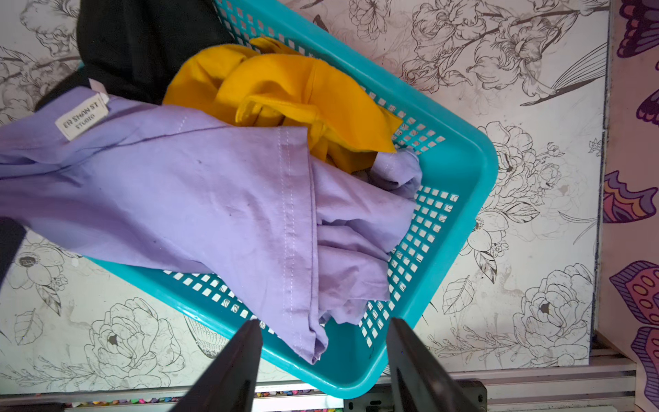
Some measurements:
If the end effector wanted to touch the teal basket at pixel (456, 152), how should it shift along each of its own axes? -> Right: 12.2 centimeters, up: 3.0 centimeters and forward: 15.1 centimeters
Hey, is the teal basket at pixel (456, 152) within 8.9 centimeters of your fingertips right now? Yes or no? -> No
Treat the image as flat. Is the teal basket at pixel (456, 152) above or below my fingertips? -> Above
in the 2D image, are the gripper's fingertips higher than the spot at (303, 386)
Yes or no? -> Yes
